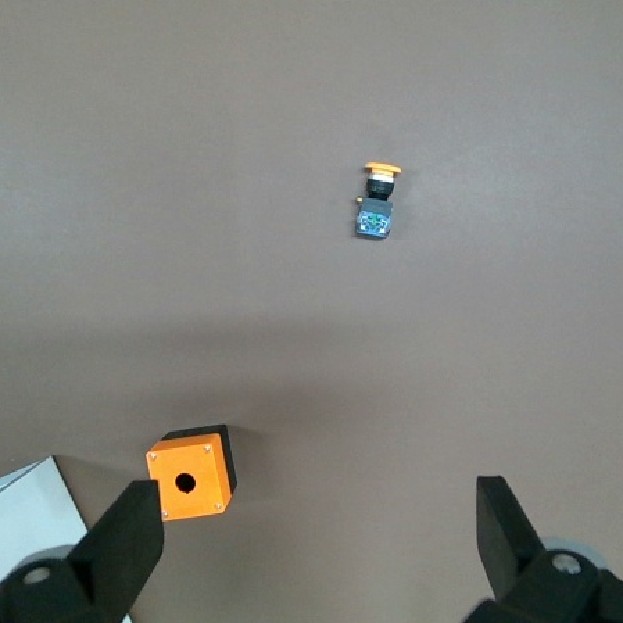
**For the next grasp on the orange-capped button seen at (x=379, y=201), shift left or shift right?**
Pretty sure it's right.

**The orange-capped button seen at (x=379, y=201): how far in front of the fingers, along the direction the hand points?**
Around 41.6 centimeters forward.

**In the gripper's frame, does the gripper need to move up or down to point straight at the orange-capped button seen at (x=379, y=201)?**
You'd move up.

